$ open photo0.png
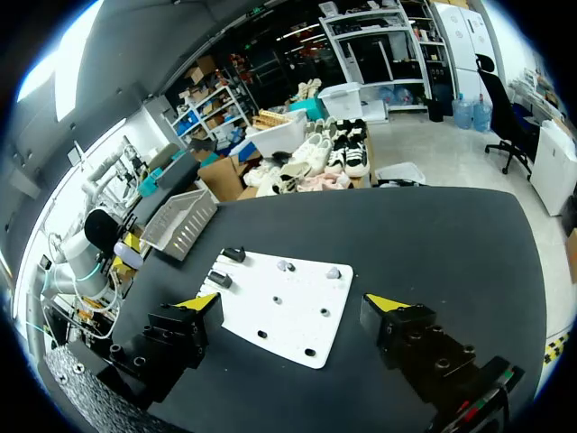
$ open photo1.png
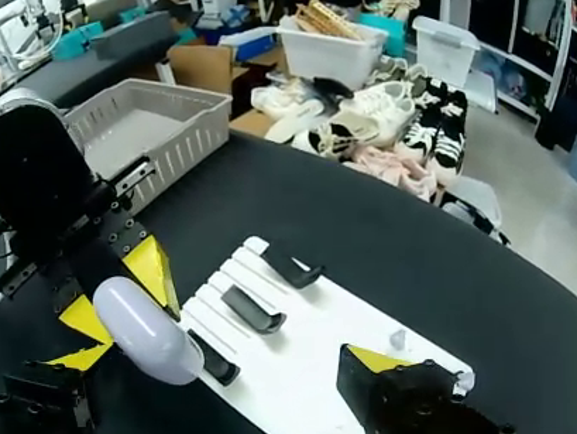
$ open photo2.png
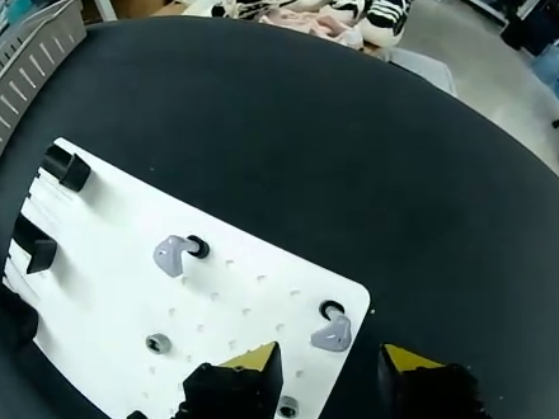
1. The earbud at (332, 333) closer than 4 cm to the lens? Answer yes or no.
No
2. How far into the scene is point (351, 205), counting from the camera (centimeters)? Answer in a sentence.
The photo places point (351, 205) at a depth of 16.1 cm.
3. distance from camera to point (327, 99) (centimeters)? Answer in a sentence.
Point (327, 99) lies at roughly 18.8 cm from the camera.
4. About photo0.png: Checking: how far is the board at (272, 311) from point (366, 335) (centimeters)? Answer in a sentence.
Going straight from the board at (272, 311) to point (366, 335) covers 14.6 cm.
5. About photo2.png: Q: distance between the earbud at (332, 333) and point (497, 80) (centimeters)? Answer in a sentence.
The vector from the earbud at (332, 333) to point (497, 80) has a length of 206.9 cm.
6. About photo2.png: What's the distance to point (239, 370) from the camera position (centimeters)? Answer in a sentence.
Looking through the camera, point (239, 370) is about 9.5 cm away.
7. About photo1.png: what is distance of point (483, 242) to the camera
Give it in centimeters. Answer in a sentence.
Point (483, 242) sits 34.7 cm from the camera.
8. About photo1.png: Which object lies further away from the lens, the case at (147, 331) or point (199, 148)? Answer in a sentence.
Between the case at (147, 331) and point (199, 148), the greater distance from the camera belongs to point (199, 148).
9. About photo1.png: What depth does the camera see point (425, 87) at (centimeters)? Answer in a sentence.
Point (425, 87) appears at a camera distance of 100.3 cm.
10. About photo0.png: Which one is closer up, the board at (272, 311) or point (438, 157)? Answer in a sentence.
Checking the board at (272, 311) against point (438, 157), the one with less depth is the board at (272, 311).
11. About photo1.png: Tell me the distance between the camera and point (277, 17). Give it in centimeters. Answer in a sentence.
The photo places point (277, 17) at a depth of 303.1 cm.
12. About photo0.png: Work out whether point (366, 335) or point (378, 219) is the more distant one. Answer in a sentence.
In terms of distance to the camera, between point (366, 335) and point (378, 219) the larger belongs to point (378, 219).
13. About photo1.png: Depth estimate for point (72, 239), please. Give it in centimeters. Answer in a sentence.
Point (72, 239) is at a depth of 14.8 cm.
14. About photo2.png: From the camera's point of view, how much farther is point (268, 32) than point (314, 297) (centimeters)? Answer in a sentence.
Point (268, 32) is more remote from the camera than point (314, 297) by 8.0 cm.
